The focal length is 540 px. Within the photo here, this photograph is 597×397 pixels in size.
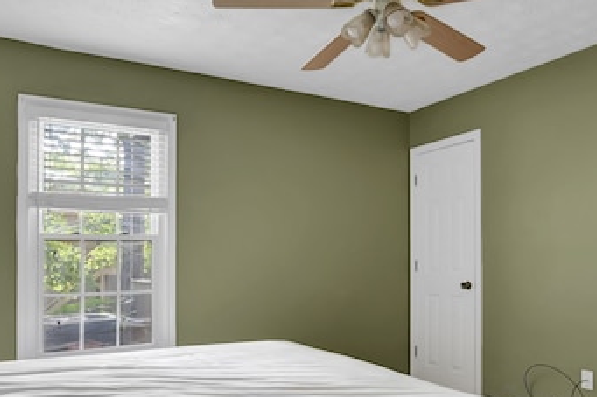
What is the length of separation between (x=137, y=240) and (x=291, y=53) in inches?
64.4

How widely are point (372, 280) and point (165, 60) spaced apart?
2.43m

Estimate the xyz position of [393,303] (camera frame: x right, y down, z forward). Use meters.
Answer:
(0.84, 0.95, 4.74)

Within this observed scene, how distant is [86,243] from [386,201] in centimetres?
255

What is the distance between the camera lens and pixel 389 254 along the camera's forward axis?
4772mm

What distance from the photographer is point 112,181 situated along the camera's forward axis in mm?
3638

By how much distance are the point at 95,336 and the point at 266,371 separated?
180cm

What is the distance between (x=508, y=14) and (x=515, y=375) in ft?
8.08

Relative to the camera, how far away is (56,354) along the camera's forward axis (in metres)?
3.30

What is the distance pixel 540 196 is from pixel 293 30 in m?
2.09

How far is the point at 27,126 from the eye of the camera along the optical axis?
11.1 ft

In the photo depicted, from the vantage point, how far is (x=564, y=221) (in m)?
3.71

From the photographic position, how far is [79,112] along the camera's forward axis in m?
3.54

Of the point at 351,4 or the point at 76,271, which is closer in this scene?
the point at 351,4

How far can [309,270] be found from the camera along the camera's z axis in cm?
433

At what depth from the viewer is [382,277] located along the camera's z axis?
4.71 meters

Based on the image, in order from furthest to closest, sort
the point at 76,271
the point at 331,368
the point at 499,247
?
the point at 499,247, the point at 76,271, the point at 331,368

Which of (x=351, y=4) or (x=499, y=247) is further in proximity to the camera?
(x=499, y=247)

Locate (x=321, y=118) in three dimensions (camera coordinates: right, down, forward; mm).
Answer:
(183, -646, 4554)

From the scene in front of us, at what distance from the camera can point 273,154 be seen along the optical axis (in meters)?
4.27

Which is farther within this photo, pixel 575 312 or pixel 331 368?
pixel 575 312

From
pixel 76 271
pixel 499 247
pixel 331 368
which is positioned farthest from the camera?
pixel 499 247

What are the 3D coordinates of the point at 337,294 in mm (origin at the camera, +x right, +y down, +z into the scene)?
(321, 820, 4451)
